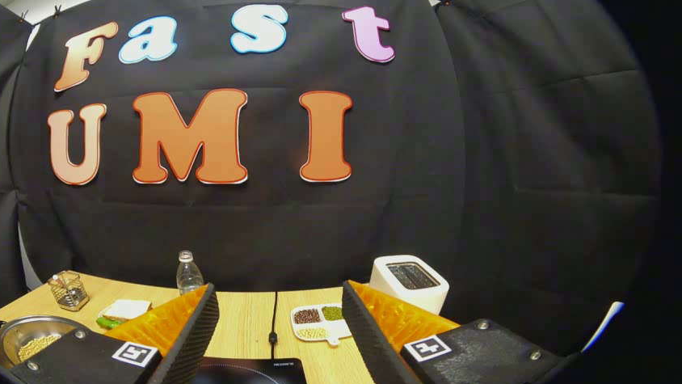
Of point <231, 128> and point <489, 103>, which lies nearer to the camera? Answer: point <231, 128>
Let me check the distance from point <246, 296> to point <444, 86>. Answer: 101.1 centimetres
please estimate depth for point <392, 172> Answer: 78.4 centimetres
